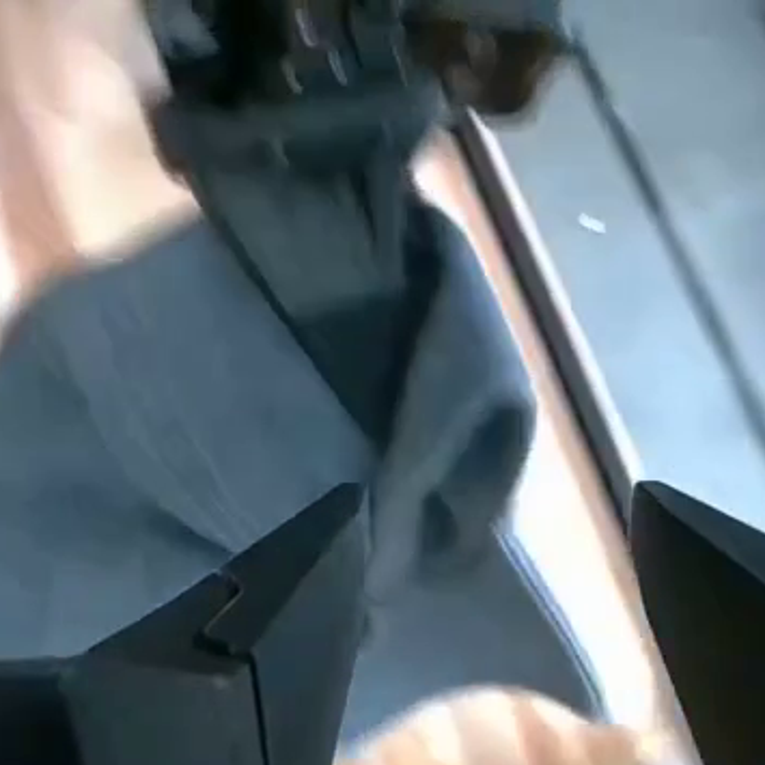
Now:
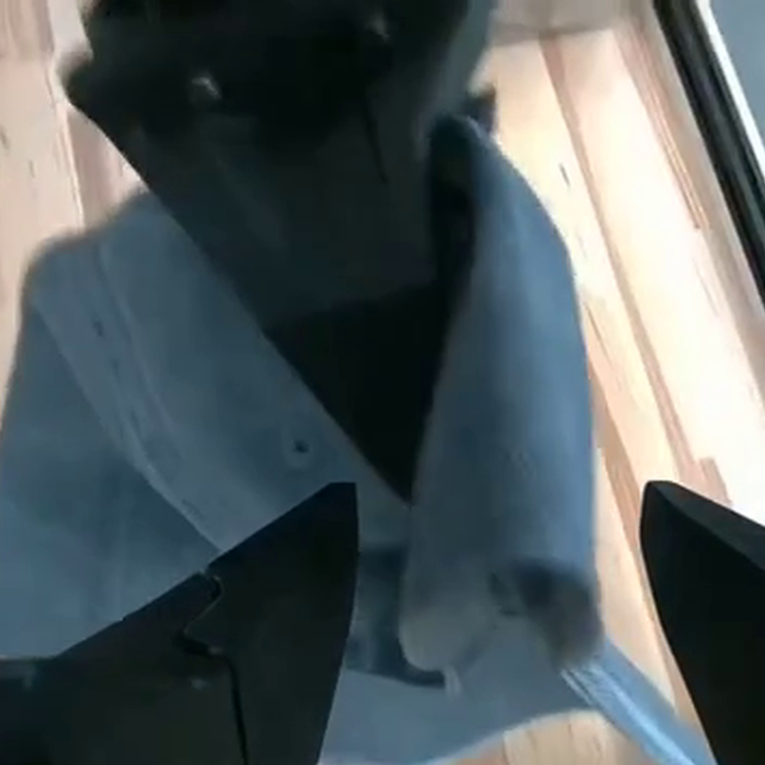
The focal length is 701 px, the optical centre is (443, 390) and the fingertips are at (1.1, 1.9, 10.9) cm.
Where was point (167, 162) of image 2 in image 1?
[236, 194]
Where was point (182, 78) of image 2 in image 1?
[262, 145]
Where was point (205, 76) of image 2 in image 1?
[278, 147]
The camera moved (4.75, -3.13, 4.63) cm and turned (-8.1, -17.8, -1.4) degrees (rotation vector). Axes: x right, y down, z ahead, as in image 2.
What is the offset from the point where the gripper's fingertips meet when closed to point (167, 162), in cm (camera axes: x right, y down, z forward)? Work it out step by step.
Same point in image 1: (236, 194)
Lens distortion: small
Without the rotation = (236, 194) rotated by (8.1, 17.8, 1.4) degrees = (461, 90)
Shift in x = 461 - 167 = 294 px
Pixels from centre = 461 - 443 = 18 px
Depth = (focal length · move right - pixels from centre · move ahead) / shift = (701 · 4.75 - 18 · 4.63) / 294 = (3329.75 - 83.34) / 294 = 3246.41 / 294 = 11.0 cm
Right of the camera = (x - centre x) · depth / focal length = (167 - 443) · 11.0 / 701 = -4.3 cm
Down from the camera = (y - centre y) · depth / focal length = (162 - 390) · 11.0 / 701 = -3.6 cm
From the fingertips = (right, down, depth) - fingertips = (-4.3, -3.6, 11.0) - (1.1, 1.9, 10.9) = (-5.4, -5.5, 0.1) cm
Would the fingertips close on that exact spot? no
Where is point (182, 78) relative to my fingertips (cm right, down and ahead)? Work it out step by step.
Same point in image 1: (262, 145)
Lens distortion: small
Without the rotation = (262, 145) rotated by (8.1, 17.8, 1.4) degrees = (487, 34)
Shift in x = 487 - 182 = 305 px
Pixels from centre = 487 - 443 = 44 px
Depth = (focal length · move right - pixels from centre · move ahead) / shift = (701 · 4.75 - 44 · 4.63) / 305 = (3329.75 - 203.72) / 305 = 3126.03 / 305 = 10.2 cm
Right of the camera = (x - centre x) · depth / focal length = (182 - 443) · 10.2 / 701 = -3.8 cm
Down from the camera = (y - centre y) · depth / focal length = (78 - 390) · 10.2 / 701 = -4.5 cm
From the fingertips = (right, down, depth) - fingertips = (-3.8, -4.5, 10.2) - (1.1, 1.9, 10.9) = (-4.9, -6.4, -0.7) cm
Would the fingertips close on that exact spot? no
